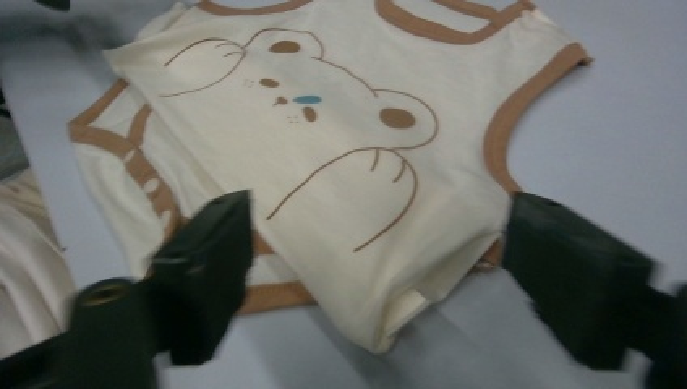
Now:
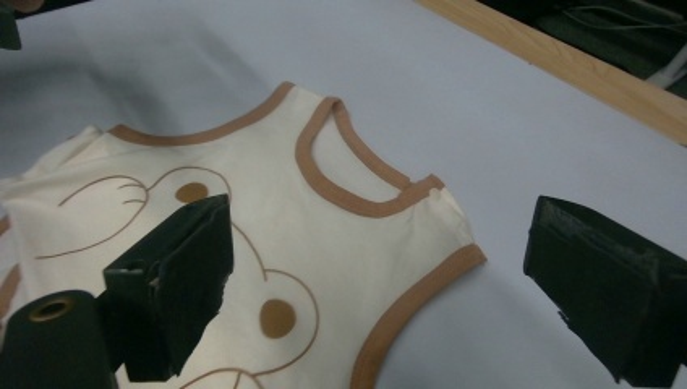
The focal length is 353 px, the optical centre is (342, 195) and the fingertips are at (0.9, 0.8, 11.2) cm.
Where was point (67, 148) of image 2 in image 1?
[162, 20]
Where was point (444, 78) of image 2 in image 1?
out of view
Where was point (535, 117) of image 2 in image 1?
out of view
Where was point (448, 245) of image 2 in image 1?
[550, 49]
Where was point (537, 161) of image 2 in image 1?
out of view
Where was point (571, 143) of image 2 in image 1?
out of view
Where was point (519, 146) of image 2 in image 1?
out of view
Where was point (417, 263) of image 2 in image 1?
[521, 68]
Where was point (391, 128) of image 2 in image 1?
out of view
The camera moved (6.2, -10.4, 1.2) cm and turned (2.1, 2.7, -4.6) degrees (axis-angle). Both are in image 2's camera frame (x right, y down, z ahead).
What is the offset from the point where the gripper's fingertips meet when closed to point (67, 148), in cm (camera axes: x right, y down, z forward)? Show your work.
In image 1: (162, 20)
Lens distortion: small
Corrected for the turn = (162, 20) rotated by (-2.1, -2.7, 4.6) degrees = (158, 17)
Disparity in y = 17 - 148 = -131 px
Pixels from centre = 17 - 195 = -178 px
Depth = (focal length * move down - pixels from centre * move ahead) / disparity = (353 * (-10.4) - (-178) * 1.2) / (-131) = (-3671.2 - (-213.6)) / (-131) = -3457.6 / (-131) = 26.4 cm
Right of the camera ~ -20.8 cm
Down from the camera ~ -3.6 cm
From the fingertips = (right, down, depth) - fingertips = (-20.8, -3.6, 26.4) - (0.9, 0.8, 11.2) = (-21.7, -4.4, 15.2) cm
Would closing now pinch that exact spot? no
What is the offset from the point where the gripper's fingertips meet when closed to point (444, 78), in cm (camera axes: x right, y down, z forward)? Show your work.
In image 1: out of view, so can't triangulate
Depth by eye ~ 32.4 cm
Right of the camera ~ 9.5 cm
Down from the camera ~ -10.8 cm
From the fingertips = (right, down, depth) - fingertips = (9.5, -10.8, 32.4) - (0.9, 0.8, 11.2) = (8.6, -11.6, 21.2) cm
Would closing now pinch that exact spot? no
